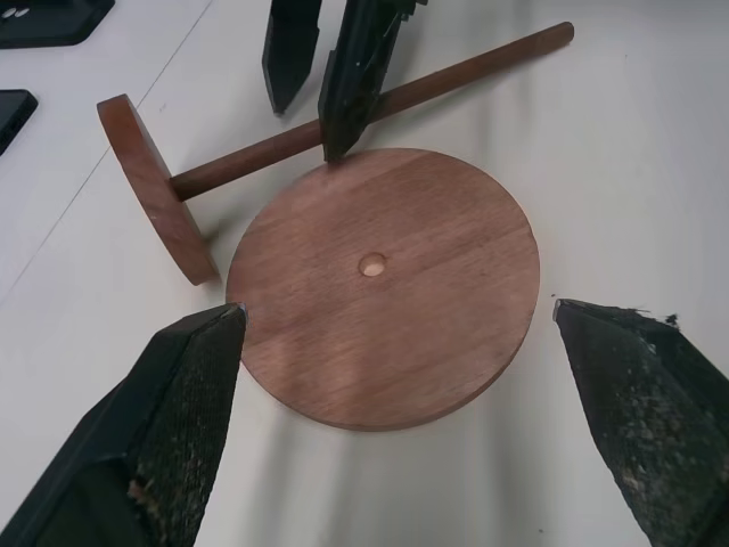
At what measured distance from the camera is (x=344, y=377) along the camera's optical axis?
0.589ft

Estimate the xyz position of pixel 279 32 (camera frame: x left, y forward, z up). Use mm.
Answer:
(46, 243, 133)

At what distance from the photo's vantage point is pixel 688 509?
0.061 meters

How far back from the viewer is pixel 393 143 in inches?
9.79

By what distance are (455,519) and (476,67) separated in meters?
0.219

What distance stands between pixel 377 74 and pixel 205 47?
22.3cm

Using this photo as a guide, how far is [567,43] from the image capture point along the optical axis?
25.6cm

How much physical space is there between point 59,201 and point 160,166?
0.165 meters

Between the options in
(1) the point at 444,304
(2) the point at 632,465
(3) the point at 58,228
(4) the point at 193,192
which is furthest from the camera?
(3) the point at 58,228

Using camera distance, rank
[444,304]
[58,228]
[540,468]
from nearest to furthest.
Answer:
[540,468]
[444,304]
[58,228]

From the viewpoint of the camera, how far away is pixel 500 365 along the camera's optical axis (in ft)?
0.556

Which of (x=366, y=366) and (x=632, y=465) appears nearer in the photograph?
(x=632, y=465)

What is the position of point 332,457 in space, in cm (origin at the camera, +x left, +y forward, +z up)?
(1.3, 17.6, -7.2)

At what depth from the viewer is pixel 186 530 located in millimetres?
70

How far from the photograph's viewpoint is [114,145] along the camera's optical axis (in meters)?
0.176

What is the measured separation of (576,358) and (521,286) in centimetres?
9.1

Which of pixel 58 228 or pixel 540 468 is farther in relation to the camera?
pixel 58 228

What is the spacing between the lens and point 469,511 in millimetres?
157

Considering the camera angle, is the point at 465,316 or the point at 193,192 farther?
the point at 193,192

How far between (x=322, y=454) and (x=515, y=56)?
9.00 inches

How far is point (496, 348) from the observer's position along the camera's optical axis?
0.567 ft

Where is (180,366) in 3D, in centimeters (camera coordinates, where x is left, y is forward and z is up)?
(2.8, 6.9, -1.4)

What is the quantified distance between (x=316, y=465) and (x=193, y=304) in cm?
10.4
